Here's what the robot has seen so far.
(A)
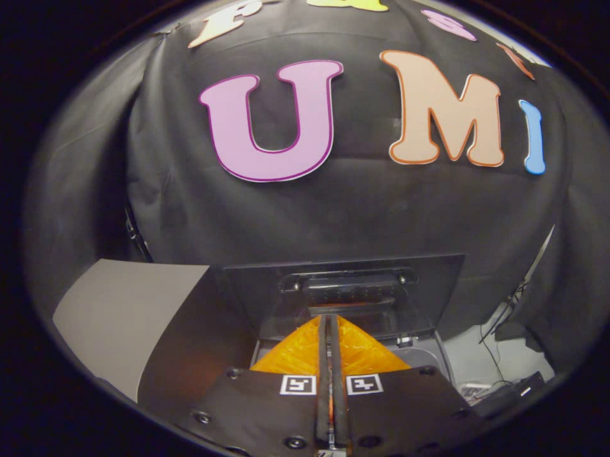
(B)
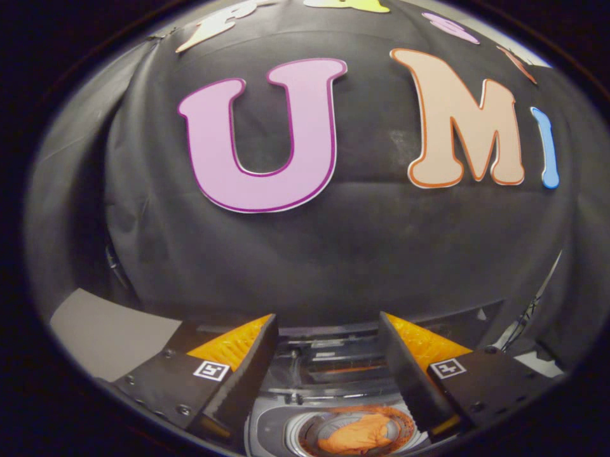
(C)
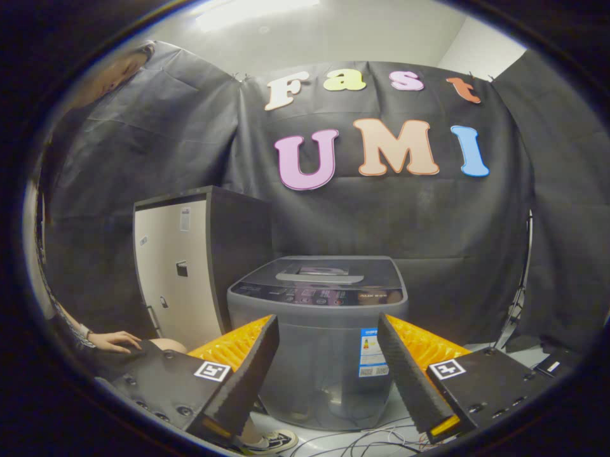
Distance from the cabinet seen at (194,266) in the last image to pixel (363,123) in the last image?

87.7 cm.

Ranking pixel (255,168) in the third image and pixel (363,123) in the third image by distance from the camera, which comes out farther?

Pixel (255,168) in the third image.

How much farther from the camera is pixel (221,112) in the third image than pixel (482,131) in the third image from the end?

59.4 cm.

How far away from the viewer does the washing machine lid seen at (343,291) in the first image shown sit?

29.0 cm.

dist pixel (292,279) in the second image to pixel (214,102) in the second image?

42.6 cm.

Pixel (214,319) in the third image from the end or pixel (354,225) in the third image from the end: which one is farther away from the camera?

Pixel (354,225) in the third image from the end.

